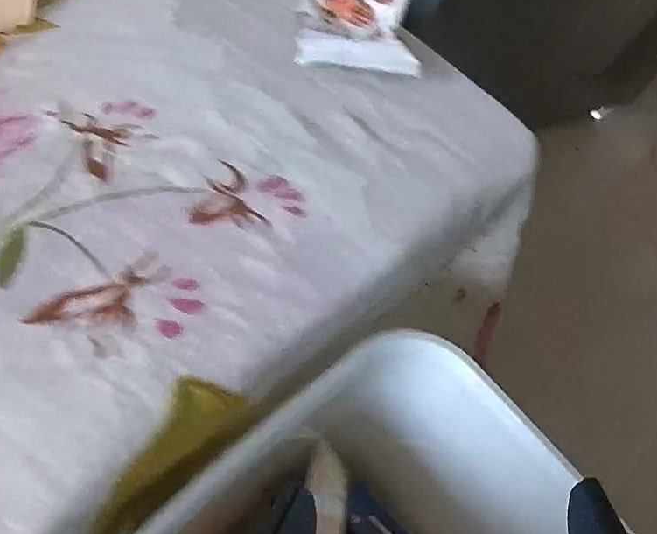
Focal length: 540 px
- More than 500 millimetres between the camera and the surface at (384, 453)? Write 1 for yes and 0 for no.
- 0
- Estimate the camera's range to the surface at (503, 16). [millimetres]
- about 528 millimetres
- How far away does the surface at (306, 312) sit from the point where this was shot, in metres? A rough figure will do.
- about 0.20 metres
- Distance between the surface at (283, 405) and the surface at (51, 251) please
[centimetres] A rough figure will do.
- about 12 centimetres
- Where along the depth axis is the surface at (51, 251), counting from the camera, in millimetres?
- about 186 millimetres
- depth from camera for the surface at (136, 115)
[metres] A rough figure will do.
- about 0.24 metres
